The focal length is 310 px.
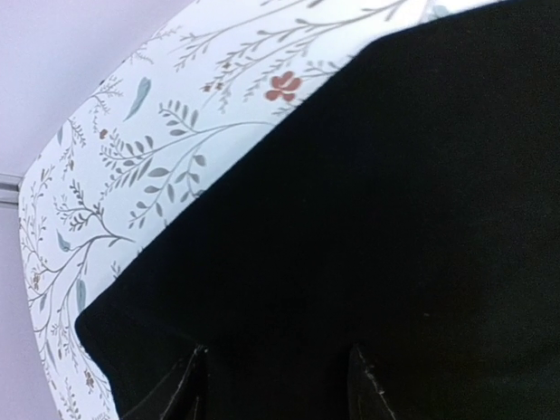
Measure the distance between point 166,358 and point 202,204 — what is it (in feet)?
0.24

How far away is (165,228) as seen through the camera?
0.449ft

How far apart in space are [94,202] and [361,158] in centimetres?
15.8

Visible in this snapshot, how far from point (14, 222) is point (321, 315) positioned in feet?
1.21

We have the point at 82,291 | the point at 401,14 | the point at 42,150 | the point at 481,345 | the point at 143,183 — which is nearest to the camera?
the point at 481,345

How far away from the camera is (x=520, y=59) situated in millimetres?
75

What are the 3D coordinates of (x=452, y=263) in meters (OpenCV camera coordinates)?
(0.052, 0.016, 0.082)

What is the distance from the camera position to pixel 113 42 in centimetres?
16.7

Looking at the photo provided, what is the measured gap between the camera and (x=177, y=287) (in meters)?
0.13

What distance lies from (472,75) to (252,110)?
8.5cm

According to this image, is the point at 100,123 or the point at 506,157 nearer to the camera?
the point at 506,157

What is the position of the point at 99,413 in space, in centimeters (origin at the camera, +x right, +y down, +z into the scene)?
(-12.9, 14.7, 16.2)

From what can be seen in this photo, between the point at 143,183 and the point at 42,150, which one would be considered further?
the point at 42,150

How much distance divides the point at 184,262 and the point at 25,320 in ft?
0.94

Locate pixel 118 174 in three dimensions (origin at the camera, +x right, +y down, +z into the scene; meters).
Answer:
(-0.091, -0.020, 0.158)

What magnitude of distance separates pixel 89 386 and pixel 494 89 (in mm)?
279

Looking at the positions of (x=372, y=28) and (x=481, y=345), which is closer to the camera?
(x=481, y=345)

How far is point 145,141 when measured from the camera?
15.0cm

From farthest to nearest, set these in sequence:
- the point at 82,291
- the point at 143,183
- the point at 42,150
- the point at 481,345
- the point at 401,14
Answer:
the point at 42,150, the point at 82,291, the point at 143,183, the point at 401,14, the point at 481,345

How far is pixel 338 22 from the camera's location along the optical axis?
108mm

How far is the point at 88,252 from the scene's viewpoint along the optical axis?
16.8 cm

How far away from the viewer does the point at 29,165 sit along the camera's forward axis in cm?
24.7

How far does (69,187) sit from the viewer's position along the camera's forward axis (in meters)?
0.18
